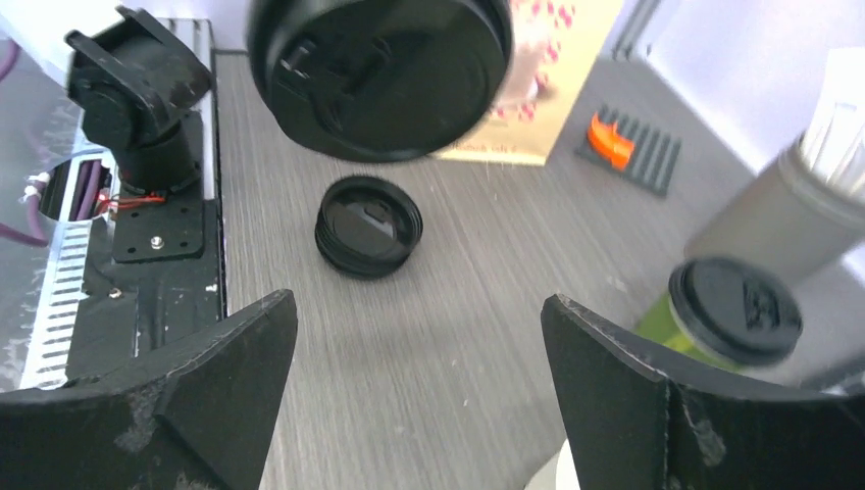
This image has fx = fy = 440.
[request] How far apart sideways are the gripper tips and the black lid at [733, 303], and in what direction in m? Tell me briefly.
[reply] About 0.224 metres to the right.
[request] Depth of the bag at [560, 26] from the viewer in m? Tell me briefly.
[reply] About 0.419 metres from the camera.
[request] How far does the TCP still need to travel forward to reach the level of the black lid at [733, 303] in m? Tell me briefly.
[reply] I'd say 0.089 metres.
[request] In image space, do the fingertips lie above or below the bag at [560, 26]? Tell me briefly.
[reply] In the photo, the fingertips are below the bag at [560, 26].
